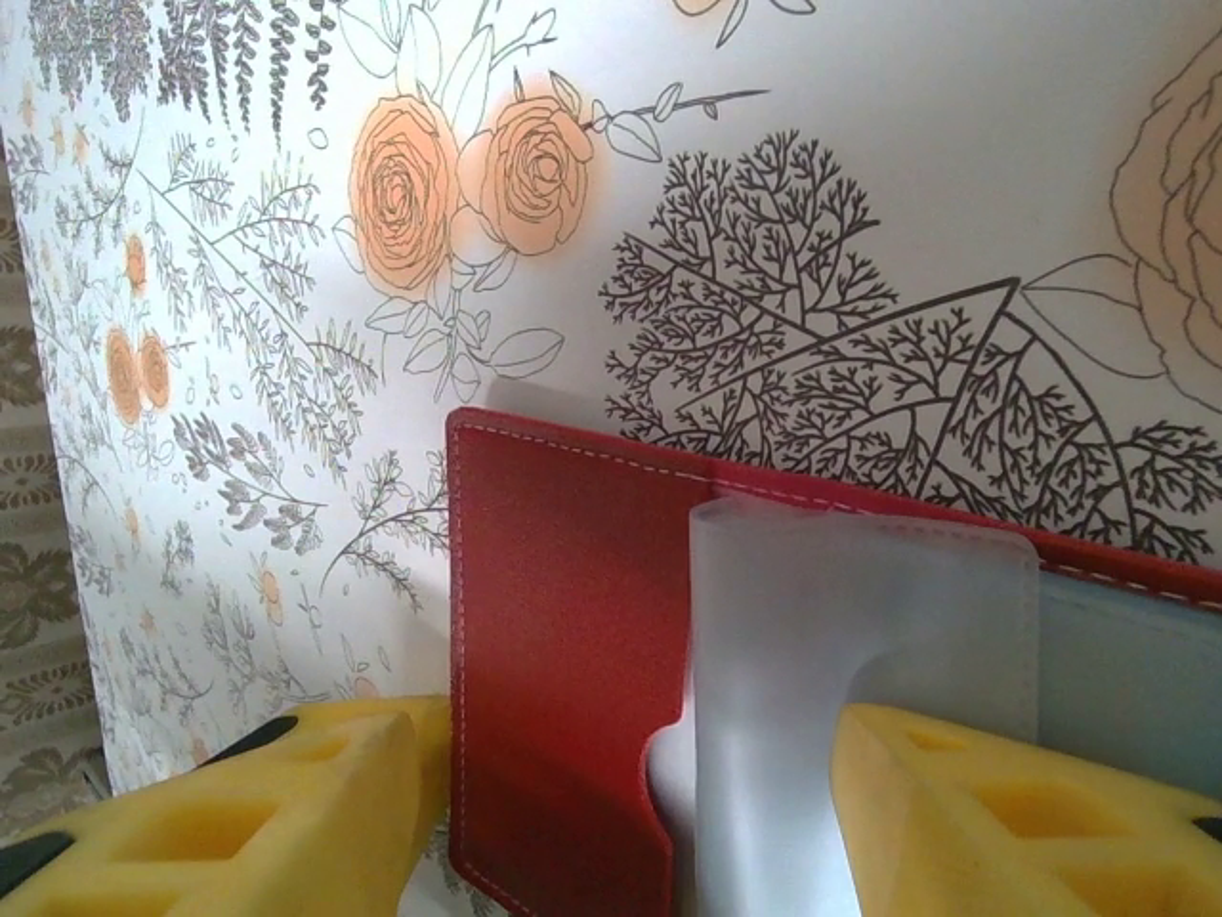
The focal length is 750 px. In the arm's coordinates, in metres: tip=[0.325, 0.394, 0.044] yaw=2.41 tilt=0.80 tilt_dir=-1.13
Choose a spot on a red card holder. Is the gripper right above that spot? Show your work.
Red card holder: pixel (566, 516)
Going straight down, the gripper lands at: (716, 690)
Error right in the image ≈ -0.031 m
Error up in the image ≈ 0.020 m
Image right, in the arm's axes = (cos(yaw), sin(yaw)) = (cos(2.41), sin(2.41)) = (-0.744, 0.668)
Image up, in the arm's axes = (-sin(yaw), cos(yaw)) = (-0.668, -0.744)
Move = error right · image right + error up · image up = -0.031 · (-0.744, 0.668) + 0.020 · (-0.668, -0.744) = (0.010, -0.036) m
Goal = tip + move = (0.325, 0.394) + (0.010, -0.036) = (0.335, 0.358) m
Distance to move = √(0.010² + (-0.036)²) = 0.037 m
Lined up (within 0.02 m)? 0.037 ≥ 0.02, so no
